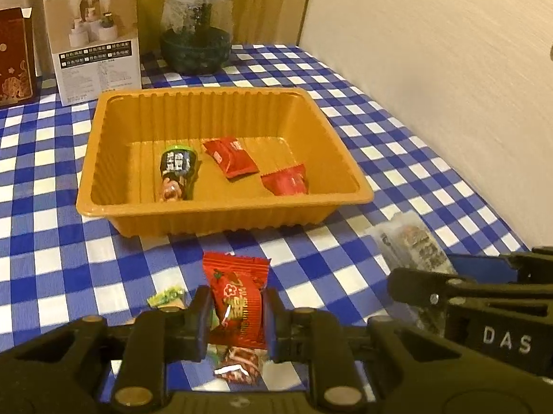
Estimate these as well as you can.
### What's smaller in real life, the red candy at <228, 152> or the orange tray at <281, 126>?
red candy

### How do I get the red candy at <228, 152> to the location of the orange tray at <281, 126>? Answer in camera directions: left/right, up/down, forward/back. Measure in centimetres.
right by 7.0; up by 4.6; forward by 6.3

